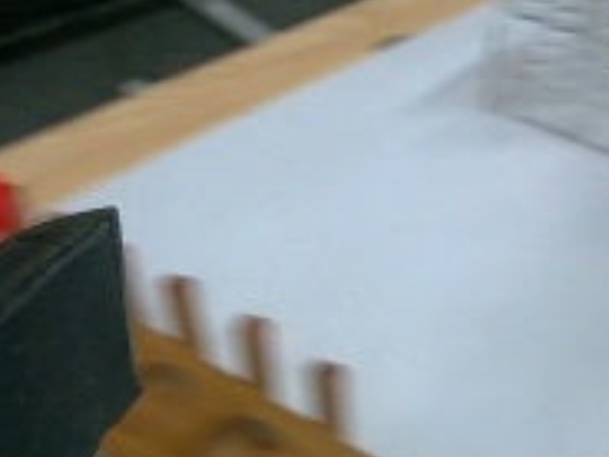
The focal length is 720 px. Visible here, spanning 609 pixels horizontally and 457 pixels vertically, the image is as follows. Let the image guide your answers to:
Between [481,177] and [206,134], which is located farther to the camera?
[206,134]

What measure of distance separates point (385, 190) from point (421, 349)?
0.107 m

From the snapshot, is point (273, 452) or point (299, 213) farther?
point (299, 213)

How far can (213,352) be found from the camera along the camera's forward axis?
30.9 centimetres

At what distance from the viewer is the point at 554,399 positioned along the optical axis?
0.276 m

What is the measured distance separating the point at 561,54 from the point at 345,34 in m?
0.216

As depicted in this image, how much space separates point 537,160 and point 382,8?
0.823 feet

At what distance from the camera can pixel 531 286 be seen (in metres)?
0.321

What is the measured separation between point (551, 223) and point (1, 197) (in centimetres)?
25.8

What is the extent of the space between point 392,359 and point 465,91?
0.215 m

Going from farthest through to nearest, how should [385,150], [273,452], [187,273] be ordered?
[385,150] > [187,273] > [273,452]

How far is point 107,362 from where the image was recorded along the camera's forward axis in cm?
8.6

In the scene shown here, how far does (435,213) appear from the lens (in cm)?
36.2

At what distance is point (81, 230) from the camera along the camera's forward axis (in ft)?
0.270

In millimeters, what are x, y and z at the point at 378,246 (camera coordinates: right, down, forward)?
(37, 9, 348)

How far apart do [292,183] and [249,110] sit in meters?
0.111

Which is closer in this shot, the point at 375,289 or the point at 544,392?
the point at 544,392

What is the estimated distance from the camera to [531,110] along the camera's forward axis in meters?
0.409

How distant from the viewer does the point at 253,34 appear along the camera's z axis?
1759 mm

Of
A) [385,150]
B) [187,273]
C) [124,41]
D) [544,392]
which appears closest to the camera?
[544,392]

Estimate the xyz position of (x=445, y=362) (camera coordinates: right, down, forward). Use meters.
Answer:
(0.059, 0.055, 0.294)

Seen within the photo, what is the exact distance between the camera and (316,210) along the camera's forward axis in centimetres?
37.2

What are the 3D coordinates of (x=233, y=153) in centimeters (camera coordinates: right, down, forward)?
(-3.8, -4.2, 41.3)
